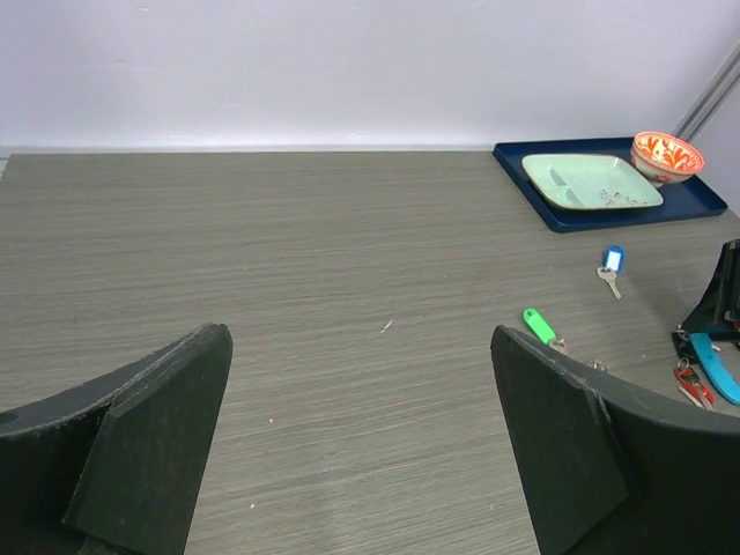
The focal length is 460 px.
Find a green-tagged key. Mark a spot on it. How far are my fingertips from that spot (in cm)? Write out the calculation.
Where the fingertips would meet: at (360, 335), depth ≈ 14.9 cm
Green-tagged key: at (538, 324), depth ≈ 52.2 cm
Ahead = object depth - fingertip depth = 52.2 - 14.9 = 37.3 cm
Right of the fingertips ≈ 19.6 cm
Down from the fingertips ≈ 3.3 cm
Total distance = √(ahead² + right² + down²) = √(37.3² + 19.6² + 3.3²) = 42.3 cm
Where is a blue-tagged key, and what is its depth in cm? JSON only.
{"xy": [615, 253], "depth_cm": 62.2}
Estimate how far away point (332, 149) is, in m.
0.701
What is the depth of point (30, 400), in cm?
38.5
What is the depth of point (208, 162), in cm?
62.8
